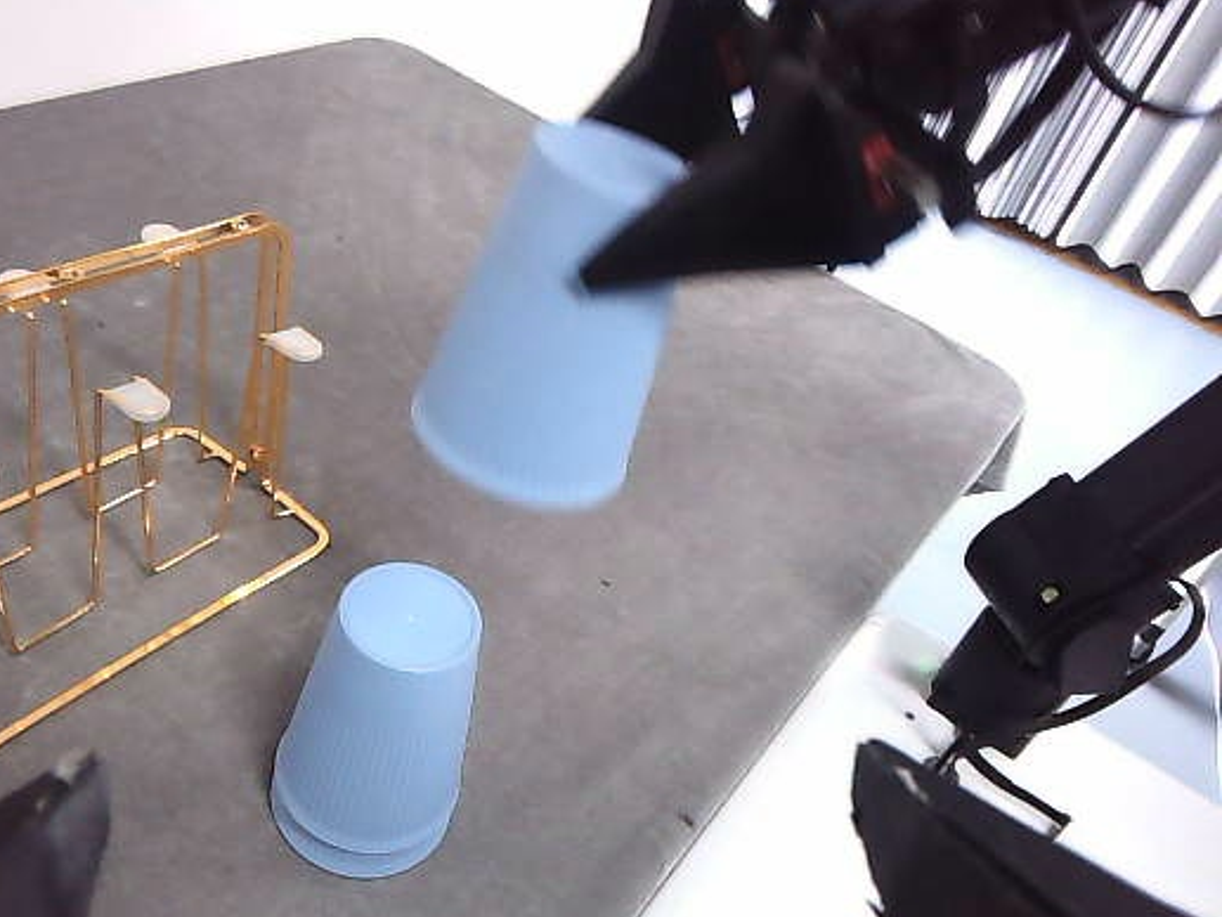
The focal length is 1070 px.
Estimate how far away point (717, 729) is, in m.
0.580
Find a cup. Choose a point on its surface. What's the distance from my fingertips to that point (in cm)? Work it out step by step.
Where the fingertips would meet: pixel (492, 779), depth: about 12.3 cm
Cup: pixel (374, 743), depth: about 42.4 cm
Forward = object depth - fingertip depth = 42.4 - 12.3 = 30.1 cm
Right of the fingertips: about -4.4 cm
Down from the fingertips: about 5.8 cm
Total distance = sqrt(forward^2 + right^2 + down^2) = sqrt(30.1^2 + (-4.4)^2 + 5.8^2) = 31.0 cm
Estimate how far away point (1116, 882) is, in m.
0.090
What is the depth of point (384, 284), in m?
0.843
